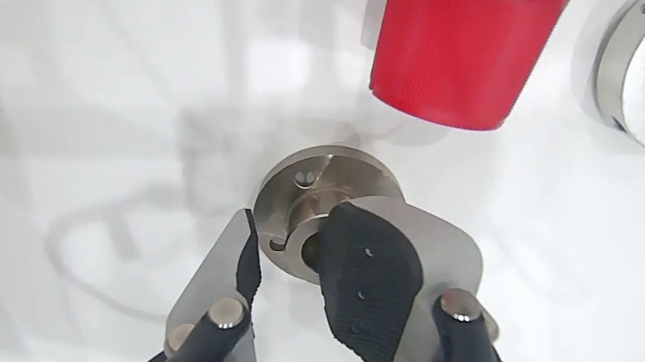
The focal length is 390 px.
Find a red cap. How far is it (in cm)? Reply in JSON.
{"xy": [463, 43], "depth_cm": 7.1}
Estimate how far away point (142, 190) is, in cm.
15.2
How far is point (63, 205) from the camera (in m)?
0.157
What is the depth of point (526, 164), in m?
0.136
